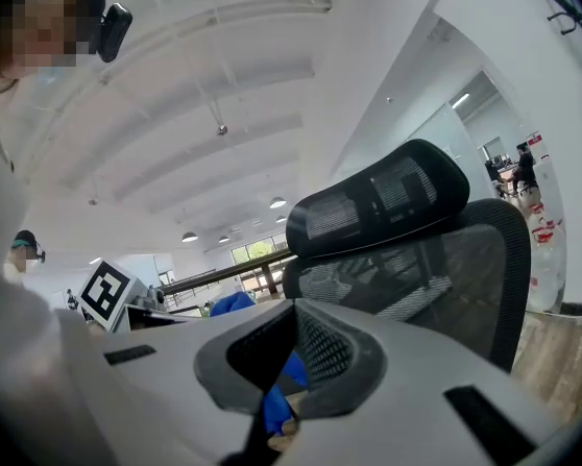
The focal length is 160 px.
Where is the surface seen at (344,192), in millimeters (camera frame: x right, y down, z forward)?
(120, -91, 333)

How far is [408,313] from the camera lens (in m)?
0.23

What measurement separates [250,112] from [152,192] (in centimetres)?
333.5

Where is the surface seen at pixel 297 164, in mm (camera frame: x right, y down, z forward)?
(208, -2163, 4672)

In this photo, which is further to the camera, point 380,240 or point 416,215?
point 380,240

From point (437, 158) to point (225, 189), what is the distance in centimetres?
511.0

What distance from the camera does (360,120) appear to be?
1547 mm

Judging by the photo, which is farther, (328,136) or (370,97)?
(328,136)

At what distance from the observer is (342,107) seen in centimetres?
173.3

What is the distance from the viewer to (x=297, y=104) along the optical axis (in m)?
2.65

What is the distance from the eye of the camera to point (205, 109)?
2098 mm

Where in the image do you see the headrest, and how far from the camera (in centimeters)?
(379, 202), 26.9 centimeters

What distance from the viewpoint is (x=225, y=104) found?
2.13 m

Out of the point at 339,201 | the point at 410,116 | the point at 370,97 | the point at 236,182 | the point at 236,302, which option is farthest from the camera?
the point at 236,182

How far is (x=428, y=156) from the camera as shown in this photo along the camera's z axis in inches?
6.82

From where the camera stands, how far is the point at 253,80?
5.984 ft

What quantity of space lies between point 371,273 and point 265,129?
12.274 ft

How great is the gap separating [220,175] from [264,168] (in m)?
1.26
